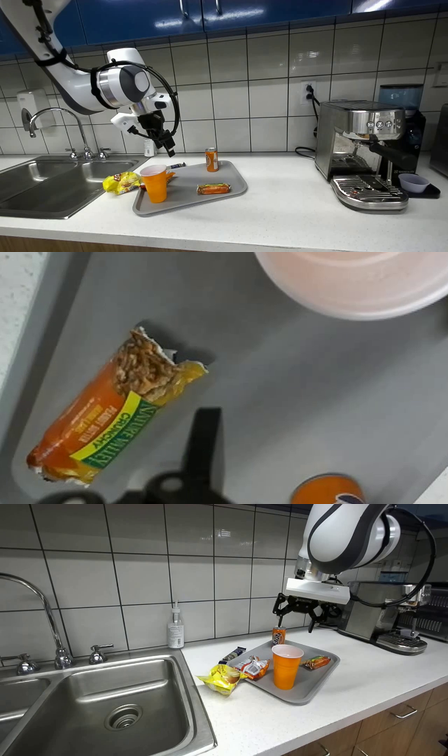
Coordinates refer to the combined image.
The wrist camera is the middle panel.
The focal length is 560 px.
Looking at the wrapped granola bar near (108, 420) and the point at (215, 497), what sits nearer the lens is the point at (215, 497).
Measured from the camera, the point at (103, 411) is 13 in away.
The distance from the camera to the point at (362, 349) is 14 in.
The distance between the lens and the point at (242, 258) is 12 in.
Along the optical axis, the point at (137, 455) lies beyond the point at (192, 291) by 3 in.
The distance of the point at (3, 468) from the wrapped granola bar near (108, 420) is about 4 in.
